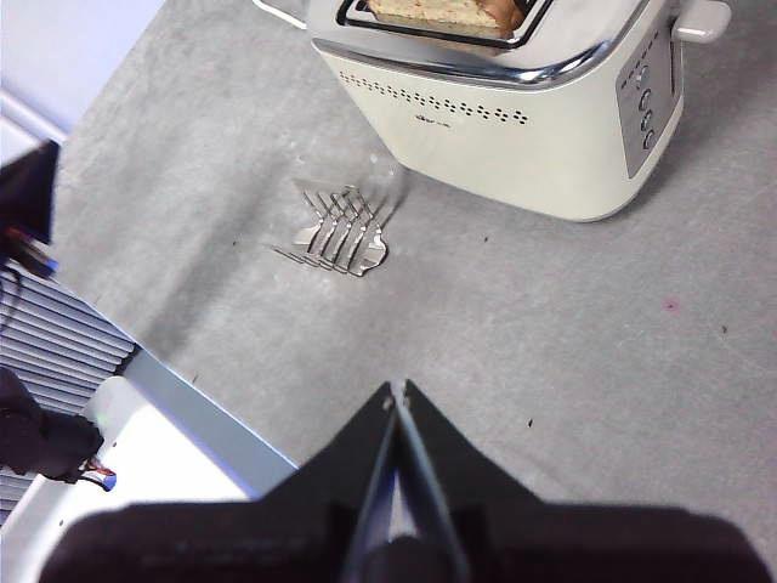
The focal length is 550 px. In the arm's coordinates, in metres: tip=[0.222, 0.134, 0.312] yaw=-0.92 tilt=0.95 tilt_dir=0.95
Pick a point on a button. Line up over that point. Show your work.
Button: at (703, 20)
Spot straight below the gripper: (564, 542)
Gap right in the picture ≈ 0.133 m
Gap up in the picture ≈ 0.262 m
Picture right, in the arm's axes = (cos(yaw), sin(yaw)) = (cos(-0.92), sin(-0.92)) = (0.606, -0.796)
Picture up, in the arm's axes = (-sin(yaw), cos(yaw)) = (0.796, 0.606)
Move = gap right × picture right + gap up × picture up = 0.133 × (0.606, -0.796) + 0.262 × (0.796, 0.606) = (0.289, 0.053) m
Goal = tip + move = (0.222, 0.134) + (0.289, 0.053) = (0.511, 0.187) m
Length of the move = √(0.289² + 0.053²) = 0.294 m
Lined up already (within 0.02 m)? 0.294 ≥ 0.02, so no
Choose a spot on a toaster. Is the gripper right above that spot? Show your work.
Toaster: at (510, 102)
Spot straight below the gripper: (564, 542)
Gap right in the picture ≈ 0.020 m, after correcting for the viewing angle (in raw pixels, the point is left of the landing spot)
Gap up in the picture ≈ 0.222 m
Picture right, in the arm's axes = (cos(yaw), sin(yaw)) = (cos(-0.92), sin(-0.92)) = (0.606, -0.796)
Picture up, in the arm's axes = (-sin(yaw), cos(yaw)) = (0.796, 0.606)
Move = gap right × picture right + gap up × picture up = 0.020 × (0.606, -0.796) + 0.222 × (0.796, 0.606) = (0.189, 0.119) m
Goal = tip + move = (0.222, 0.134) + (0.189, 0.119) = (0.411, 0.253) m
Length of the move = √(0.189² + 0.119²) = 0.223 m
Lined up (within 0.02 m)? 0.223 ≥ 0.02, so no
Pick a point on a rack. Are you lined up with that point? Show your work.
Rack: at (338, 230)
Spot straight below the gripper: (564, 542)
Gap right in the picture ≈ -0.181 m
Gap up in the picture ≈ 0.289 m
Picture right, in the arm's axes = (cos(yaw), sin(yaw)) = (cos(-0.92), sin(-0.92)) = (0.606, -0.796)
Picture up, in the arm's axes = (-sin(yaw), cos(yaw)) = (0.796, 0.606)
Move = gap right × picture right + gap up × picture up = -0.181 × (0.606, -0.796) + 0.289 × (0.796, 0.606) = (0.120, 0.319) m
Goal = tip + move = (0.222, 0.134) + (0.120, 0.319) = (0.342, 0.453) m
Length of the move = √(0.120² + 0.319²) = 0.341 m
Lined up (within 0.02 m)? 0.341 ≥ 0.02, so no
